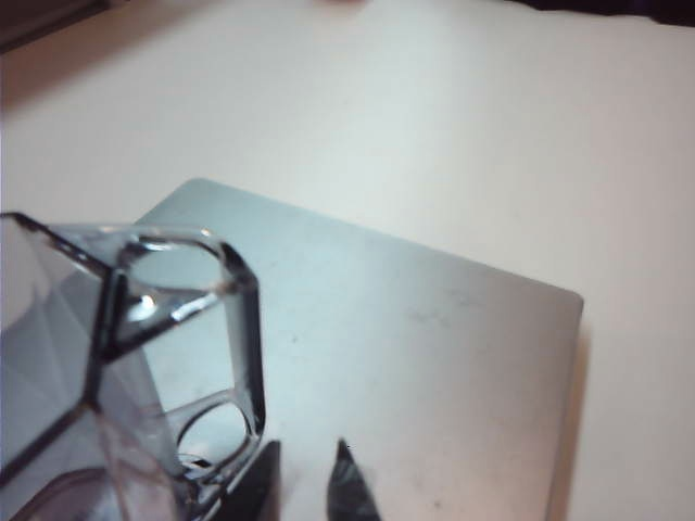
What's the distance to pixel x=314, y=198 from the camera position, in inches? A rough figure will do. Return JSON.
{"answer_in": 13}
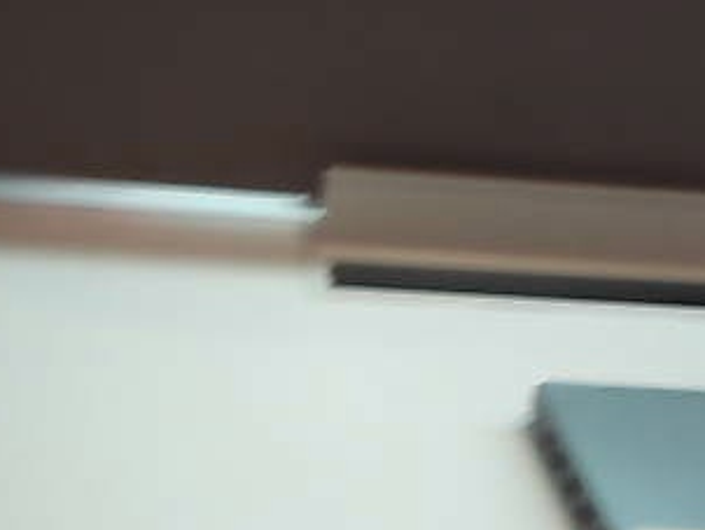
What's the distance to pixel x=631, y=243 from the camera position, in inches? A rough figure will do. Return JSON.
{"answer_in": 32}
